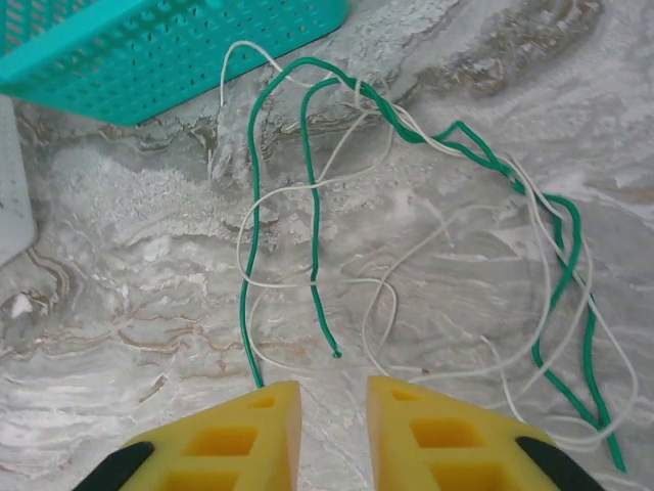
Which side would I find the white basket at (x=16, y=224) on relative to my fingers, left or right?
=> left
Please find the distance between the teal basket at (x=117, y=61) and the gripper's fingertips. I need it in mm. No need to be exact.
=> approx. 227 mm
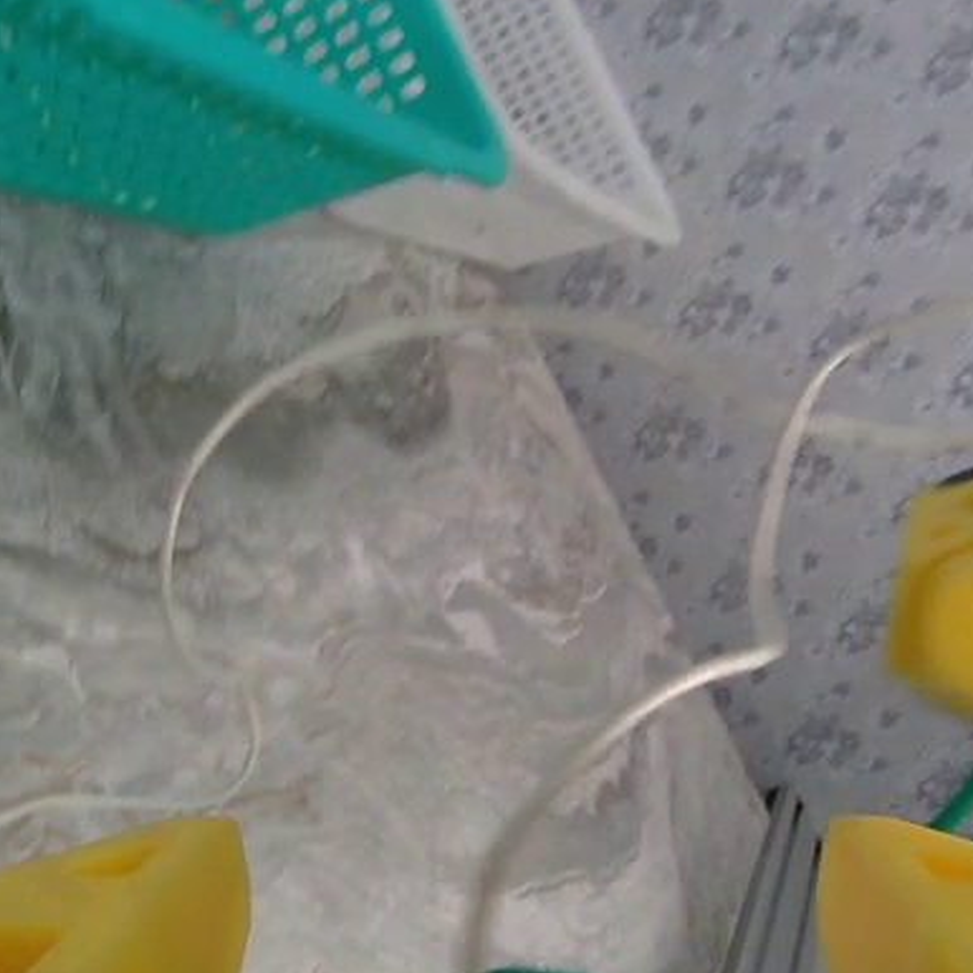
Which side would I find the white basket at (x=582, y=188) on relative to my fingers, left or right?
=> right
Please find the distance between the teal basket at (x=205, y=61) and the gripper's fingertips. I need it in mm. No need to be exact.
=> approx. 183 mm
